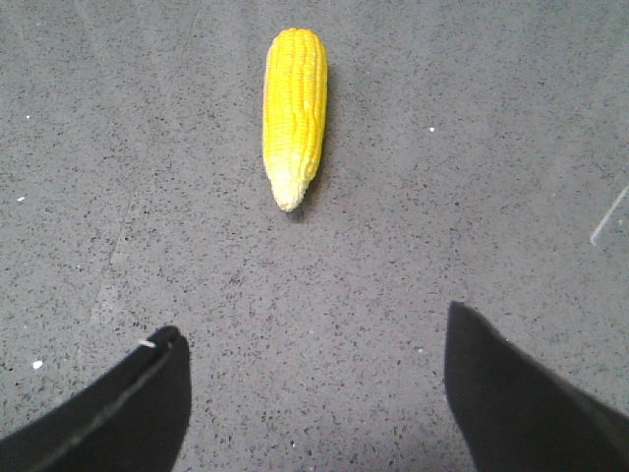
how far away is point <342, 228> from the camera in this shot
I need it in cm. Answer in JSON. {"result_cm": 33.9}
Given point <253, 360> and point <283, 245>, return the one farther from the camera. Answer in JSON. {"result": "point <283, 245>"}
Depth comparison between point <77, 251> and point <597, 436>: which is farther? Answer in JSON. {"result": "point <77, 251>"}
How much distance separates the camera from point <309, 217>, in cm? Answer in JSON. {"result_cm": 34.5}
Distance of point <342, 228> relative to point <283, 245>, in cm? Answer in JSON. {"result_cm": 4.3}
